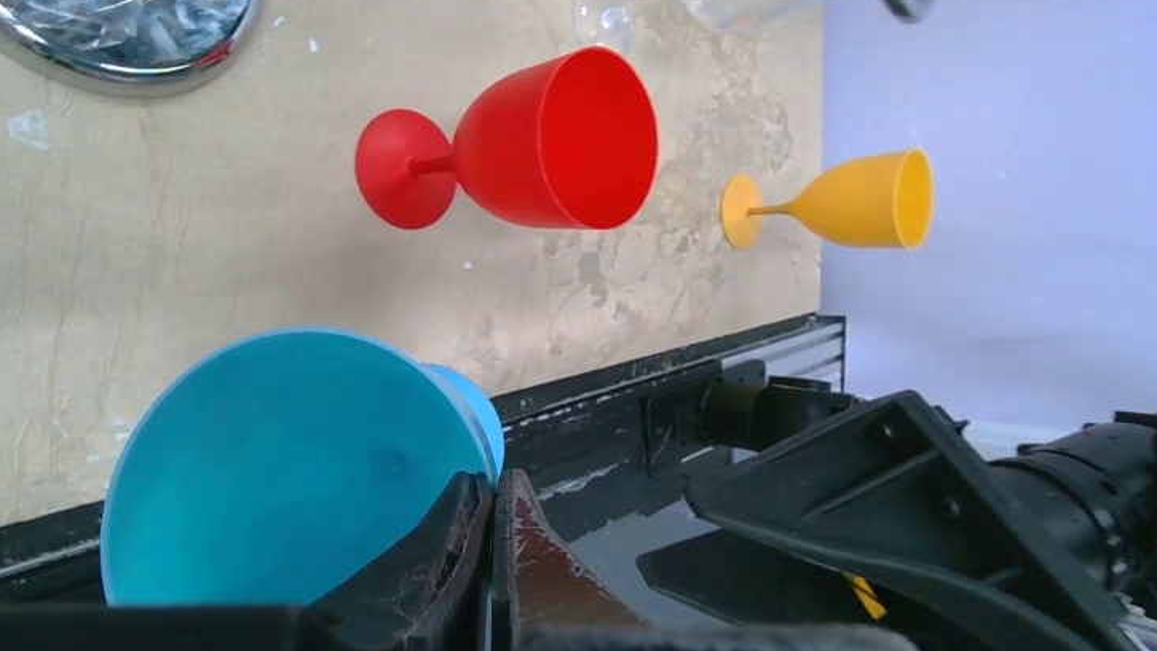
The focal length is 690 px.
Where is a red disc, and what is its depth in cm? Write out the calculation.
Location: (409, 197)
Edges: (395, 111), (413, 228)
Span in pixels = √((413 − 395)² + (228 − 111)²) = 118 px
Real span ≈ 7.2 cm
Distance = focal length × real span / span in pixels = 690 × 7.2 / 118 = 42.1 cm
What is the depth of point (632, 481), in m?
0.611
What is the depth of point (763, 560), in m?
0.258
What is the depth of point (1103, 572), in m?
0.227
